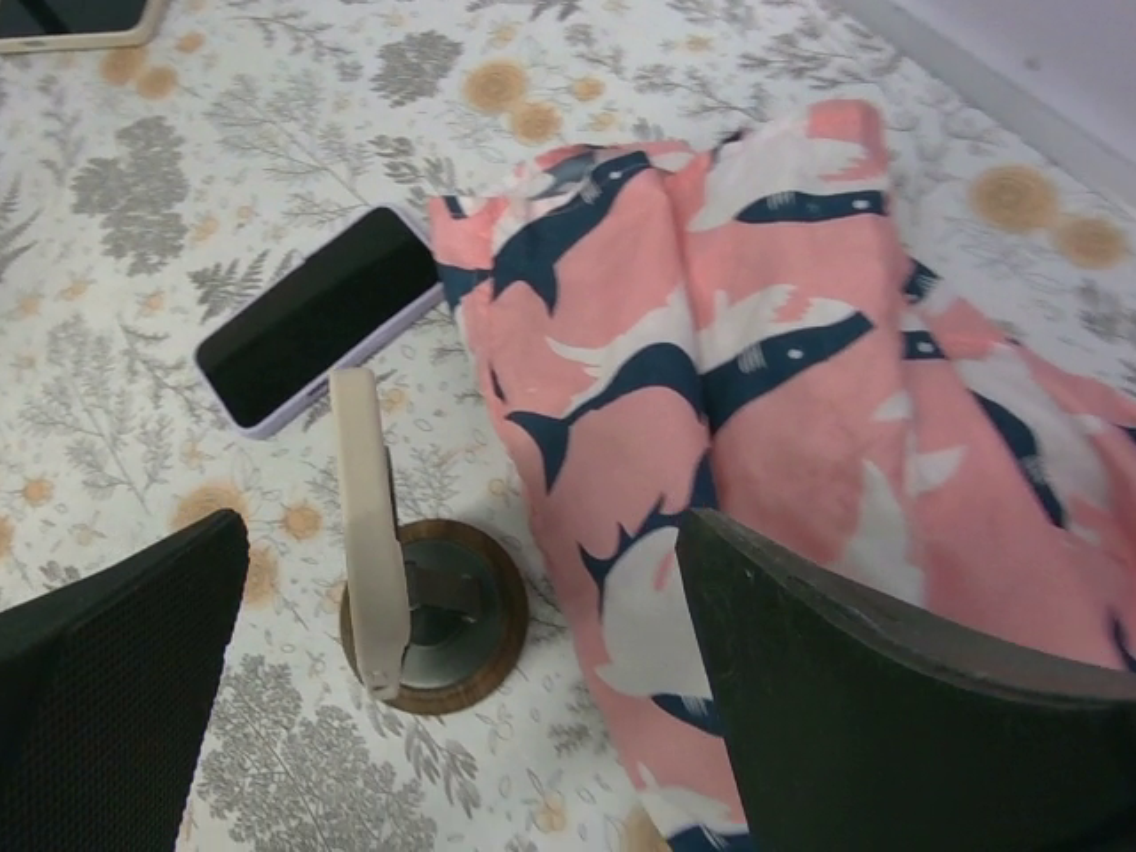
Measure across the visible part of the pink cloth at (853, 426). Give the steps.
Physical size: about 22.5 cm
Endpoints: (538, 540), (1039, 359)
Size in pixels = sqrt((1039 - 538)^2 + (540 - 359)^2) = 533 px
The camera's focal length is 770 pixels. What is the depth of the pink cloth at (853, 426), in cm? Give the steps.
Depth = focal length * physical size / size in pixels = 770 * 22.5 / 533 = 32.5 cm
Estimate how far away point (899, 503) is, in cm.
26.7
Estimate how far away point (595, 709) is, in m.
0.349
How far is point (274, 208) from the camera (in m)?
0.484
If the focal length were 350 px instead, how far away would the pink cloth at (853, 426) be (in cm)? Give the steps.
Depth = focal length * physical size / size in pixels = 350 * 22.5 / 533 = 14.8 cm
